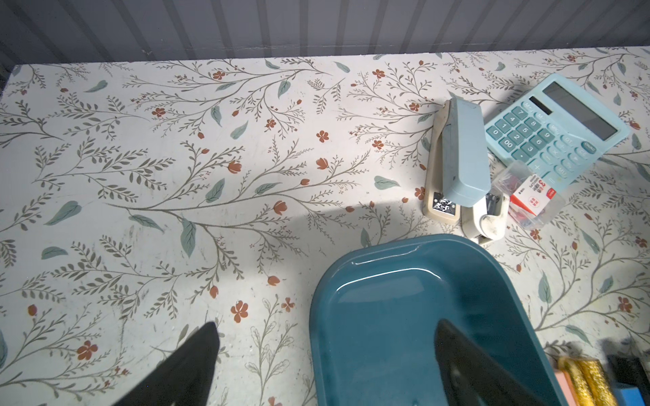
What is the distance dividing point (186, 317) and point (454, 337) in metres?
0.23

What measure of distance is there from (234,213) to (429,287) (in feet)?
0.72

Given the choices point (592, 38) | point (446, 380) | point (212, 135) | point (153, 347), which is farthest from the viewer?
point (592, 38)

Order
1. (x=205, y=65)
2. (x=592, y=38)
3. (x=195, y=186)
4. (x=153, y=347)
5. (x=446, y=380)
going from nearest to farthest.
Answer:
(x=446, y=380) → (x=153, y=347) → (x=195, y=186) → (x=205, y=65) → (x=592, y=38)

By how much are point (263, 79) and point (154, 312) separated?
0.30 metres

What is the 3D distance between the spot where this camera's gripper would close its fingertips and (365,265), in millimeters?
137

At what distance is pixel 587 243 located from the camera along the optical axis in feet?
0.90

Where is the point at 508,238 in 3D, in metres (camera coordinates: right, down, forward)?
(0.217, 0.039, 0.268)

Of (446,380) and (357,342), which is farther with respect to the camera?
(357,342)

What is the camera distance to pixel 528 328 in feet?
0.56

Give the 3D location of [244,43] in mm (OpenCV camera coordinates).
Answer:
(-120, -224, 341)

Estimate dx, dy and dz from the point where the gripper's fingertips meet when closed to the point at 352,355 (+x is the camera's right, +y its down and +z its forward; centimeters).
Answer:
(2.5, 8.0, 11.2)

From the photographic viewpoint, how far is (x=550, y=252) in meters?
0.27

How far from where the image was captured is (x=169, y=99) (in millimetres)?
302

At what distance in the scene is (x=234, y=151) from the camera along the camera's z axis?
0.925 ft

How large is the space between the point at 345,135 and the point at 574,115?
313mm

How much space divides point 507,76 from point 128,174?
564 mm

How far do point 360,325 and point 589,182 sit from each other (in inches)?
14.41

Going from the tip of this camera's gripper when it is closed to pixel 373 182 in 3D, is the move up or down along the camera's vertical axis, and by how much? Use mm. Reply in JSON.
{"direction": "up", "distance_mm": 74}

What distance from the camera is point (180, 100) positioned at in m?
0.30

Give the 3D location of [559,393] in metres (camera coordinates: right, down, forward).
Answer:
(0.161, 0.123, 0.156)

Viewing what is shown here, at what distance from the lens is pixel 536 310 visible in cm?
24.1

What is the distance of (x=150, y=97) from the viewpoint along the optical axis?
0.985 ft

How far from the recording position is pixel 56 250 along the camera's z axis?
8.77 inches

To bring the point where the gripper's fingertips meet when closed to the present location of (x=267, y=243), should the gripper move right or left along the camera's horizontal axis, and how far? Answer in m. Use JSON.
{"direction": "left", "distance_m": 0.061}

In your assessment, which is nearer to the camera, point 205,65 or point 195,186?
point 195,186

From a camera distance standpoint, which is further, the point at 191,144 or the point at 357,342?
the point at 191,144
